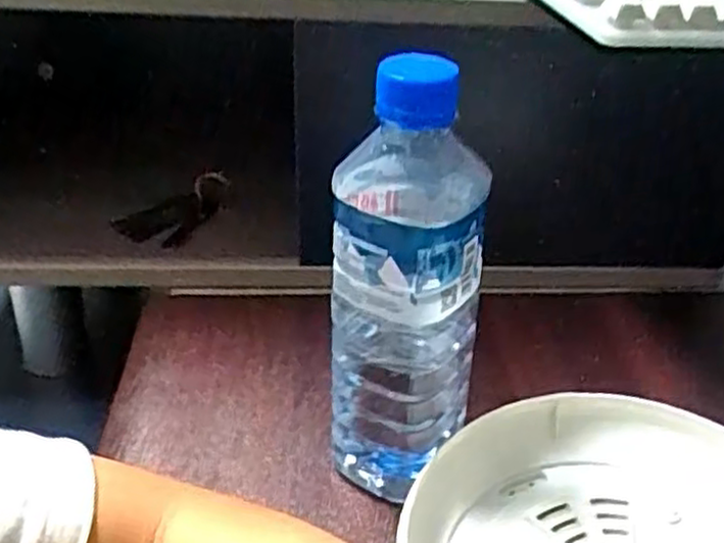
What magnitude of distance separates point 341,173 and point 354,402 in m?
0.12

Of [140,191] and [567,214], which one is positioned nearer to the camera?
[567,214]

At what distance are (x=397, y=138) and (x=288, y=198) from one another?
0.27 m

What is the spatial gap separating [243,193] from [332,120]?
0.10m

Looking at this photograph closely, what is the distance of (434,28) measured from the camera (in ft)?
1.58

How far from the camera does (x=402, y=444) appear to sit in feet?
1.28

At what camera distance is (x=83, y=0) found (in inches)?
17.31

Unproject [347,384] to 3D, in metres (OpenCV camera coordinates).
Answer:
(-0.007, 0.056, 0.387)

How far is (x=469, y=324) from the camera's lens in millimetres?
371

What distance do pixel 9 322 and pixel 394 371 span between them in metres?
0.33

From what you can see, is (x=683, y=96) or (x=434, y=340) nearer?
(x=434, y=340)

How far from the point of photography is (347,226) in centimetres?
32.7

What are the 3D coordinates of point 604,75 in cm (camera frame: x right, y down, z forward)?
(12.3, -10.0, 39.2)

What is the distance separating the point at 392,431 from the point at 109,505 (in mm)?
152

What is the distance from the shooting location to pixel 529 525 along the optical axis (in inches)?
14.82

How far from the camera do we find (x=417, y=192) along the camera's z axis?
371 mm

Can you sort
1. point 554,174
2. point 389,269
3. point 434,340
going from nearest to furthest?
point 389,269, point 434,340, point 554,174

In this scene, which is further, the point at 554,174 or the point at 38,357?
the point at 38,357

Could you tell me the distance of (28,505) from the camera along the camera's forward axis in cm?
25.2

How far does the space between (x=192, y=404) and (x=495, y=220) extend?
0.23 meters

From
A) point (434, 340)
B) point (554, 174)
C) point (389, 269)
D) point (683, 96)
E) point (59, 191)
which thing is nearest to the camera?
point (389, 269)

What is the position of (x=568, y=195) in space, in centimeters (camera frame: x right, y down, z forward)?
(13.6, -5.0, 50.7)

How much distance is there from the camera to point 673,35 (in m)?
0.37
